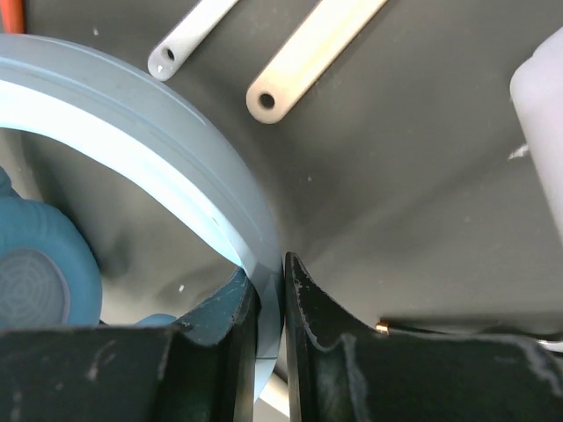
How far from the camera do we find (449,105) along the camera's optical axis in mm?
103

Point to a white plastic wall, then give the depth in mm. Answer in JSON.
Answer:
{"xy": [541, 123], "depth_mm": 94}

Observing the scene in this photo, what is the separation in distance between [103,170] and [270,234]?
0.107 m

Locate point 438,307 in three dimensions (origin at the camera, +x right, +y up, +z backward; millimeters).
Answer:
(69, -41, -150)

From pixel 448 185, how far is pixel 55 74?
0.123 meters

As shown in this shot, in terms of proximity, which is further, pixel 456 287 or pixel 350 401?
pixel 456 287

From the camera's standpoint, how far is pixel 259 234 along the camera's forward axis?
11.4 centimetres

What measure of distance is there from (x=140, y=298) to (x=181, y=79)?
0.550ft

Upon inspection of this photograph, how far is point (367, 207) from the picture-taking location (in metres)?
0.134

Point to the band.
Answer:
(176, 167)

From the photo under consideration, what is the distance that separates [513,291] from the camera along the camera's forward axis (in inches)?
5.23

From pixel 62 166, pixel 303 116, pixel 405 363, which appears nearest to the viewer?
pixel 405 363

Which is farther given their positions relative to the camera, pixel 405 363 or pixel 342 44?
pixel 342 44

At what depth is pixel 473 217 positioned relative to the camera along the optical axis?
0.121 meters

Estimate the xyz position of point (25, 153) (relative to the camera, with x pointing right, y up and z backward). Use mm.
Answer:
(-143, 34, -191)

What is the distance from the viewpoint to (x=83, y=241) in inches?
8.43

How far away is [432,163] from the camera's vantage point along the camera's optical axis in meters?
0.115

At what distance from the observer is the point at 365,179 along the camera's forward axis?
0.127 m

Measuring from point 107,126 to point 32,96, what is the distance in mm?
20
